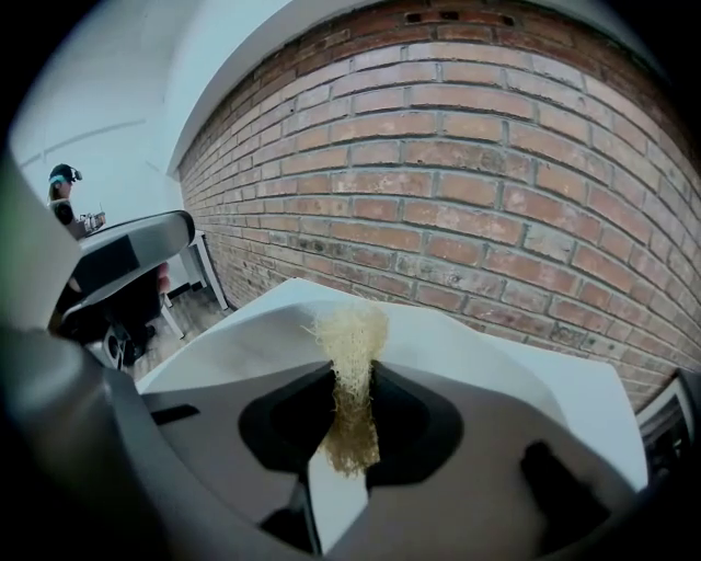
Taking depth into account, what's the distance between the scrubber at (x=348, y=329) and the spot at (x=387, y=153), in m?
0.352

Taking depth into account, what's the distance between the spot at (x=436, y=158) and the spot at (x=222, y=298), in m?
1.853

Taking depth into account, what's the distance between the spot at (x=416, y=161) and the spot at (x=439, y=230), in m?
0.144

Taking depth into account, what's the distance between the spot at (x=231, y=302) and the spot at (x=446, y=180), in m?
1.762

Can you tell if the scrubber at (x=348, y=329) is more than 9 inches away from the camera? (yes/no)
No

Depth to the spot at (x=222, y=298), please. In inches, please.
53.7

